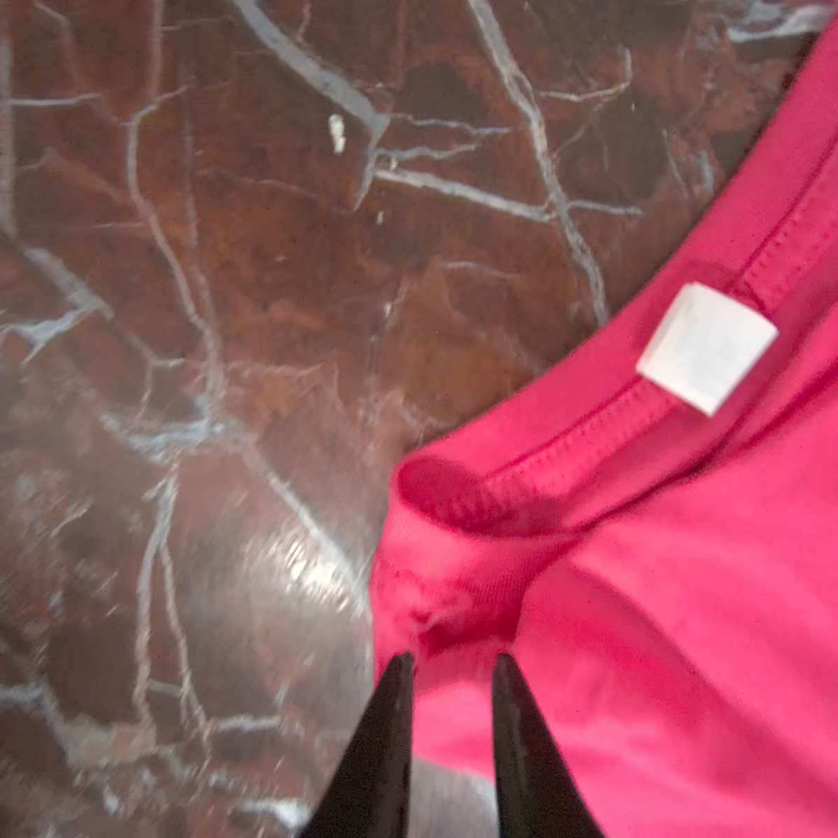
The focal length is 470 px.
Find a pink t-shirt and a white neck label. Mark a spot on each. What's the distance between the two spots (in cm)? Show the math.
Pink t-shirt: at (834, 580), depth ≈ 12.7 cm
White neck label: at (705, 348), depth ≈ 11.8 cm
Offset across the image ≈ 7.0 cm
Depth offset = 12.7 - 11.8 = 0.9 cm
Total distance = sqrt(offset across the image^2 + depth offset^2) = sqrt(7.0^2 + 0.9^2) = 7.1 cm
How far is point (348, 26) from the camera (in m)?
0.12
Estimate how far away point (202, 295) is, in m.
0.14
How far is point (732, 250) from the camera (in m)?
0.12
